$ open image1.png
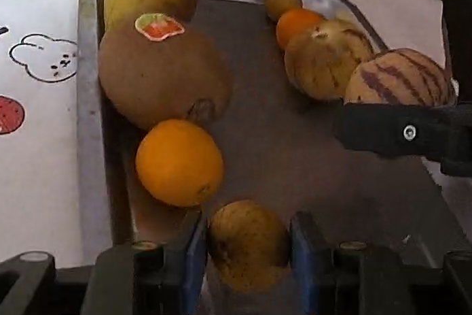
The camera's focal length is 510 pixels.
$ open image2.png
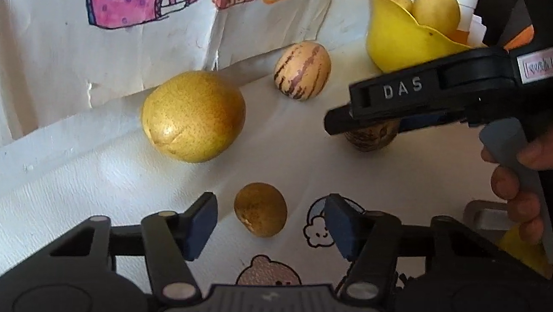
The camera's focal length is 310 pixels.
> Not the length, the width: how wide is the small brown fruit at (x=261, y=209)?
2.5 cm.
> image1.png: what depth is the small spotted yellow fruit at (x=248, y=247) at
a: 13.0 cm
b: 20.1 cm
a: 13.0 cm
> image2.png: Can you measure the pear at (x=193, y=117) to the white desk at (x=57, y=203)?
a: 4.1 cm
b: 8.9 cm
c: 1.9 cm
b: 8.9 cm
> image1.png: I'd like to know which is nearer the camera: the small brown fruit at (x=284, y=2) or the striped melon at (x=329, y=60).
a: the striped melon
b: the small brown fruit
a: the striped melon
